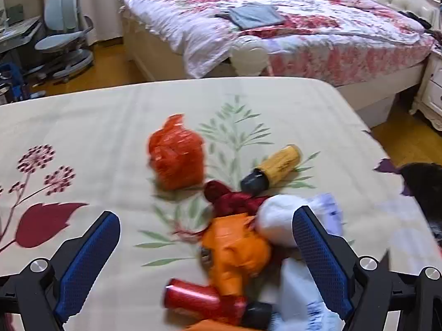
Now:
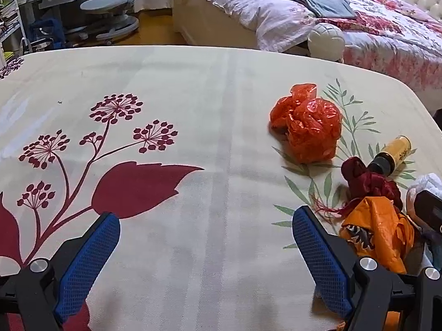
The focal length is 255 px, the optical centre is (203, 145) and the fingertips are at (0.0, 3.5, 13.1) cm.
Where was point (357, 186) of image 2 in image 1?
[217, 207]
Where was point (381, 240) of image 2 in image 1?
[215, 261]
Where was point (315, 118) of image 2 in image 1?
[172, 149]
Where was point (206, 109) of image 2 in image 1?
[99, 151]
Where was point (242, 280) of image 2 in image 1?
[106, 292]
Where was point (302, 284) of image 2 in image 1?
[154, 296]
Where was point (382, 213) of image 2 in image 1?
[226, 233]
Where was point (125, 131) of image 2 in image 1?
[39, 178]
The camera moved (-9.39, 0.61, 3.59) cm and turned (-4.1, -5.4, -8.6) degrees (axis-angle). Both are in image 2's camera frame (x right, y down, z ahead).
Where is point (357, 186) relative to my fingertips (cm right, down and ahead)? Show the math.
In image 1: (217, 207)
Lens distortion: too large to triangulate
Depth by eye ≈ 16.7 cm
Right of the camera ≈ 11.8 cm
Down from the camera ≈ 3.1 cm
From the fingertips = (right, down, depth) - fingertips = (11.8, 3.1, 16.7) - (0.0, 3.5, 13.1) = (11.8, -0.4, 3.6) cm
Between the fingers? no
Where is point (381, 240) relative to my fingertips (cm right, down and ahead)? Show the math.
In image 1: (215, 261)
Lens distortion: too large to triangulate
Depth by eye ≈ 11.5 cm
Right of the camera ≈ 10.5 cm
Down from the camera ≈ 5.6 cm
From the fingertips = (right, down, depth) - fingertips = (10.5, 5.6, 11.5) - (0.0, 3.5, 13.1) = (10.5, 2.1, -1.6) cm
Between the fingers? no
